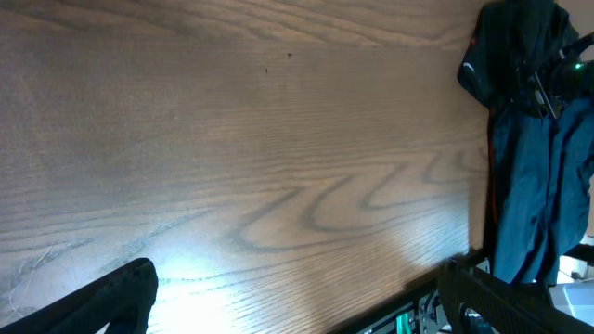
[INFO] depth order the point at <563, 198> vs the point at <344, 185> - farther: the point at <563, 198>
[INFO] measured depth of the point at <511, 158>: 579 millimetres
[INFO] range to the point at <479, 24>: 561 millimetres
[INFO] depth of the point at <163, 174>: 297 millimetres
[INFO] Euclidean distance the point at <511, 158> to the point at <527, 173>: 60 millimetres
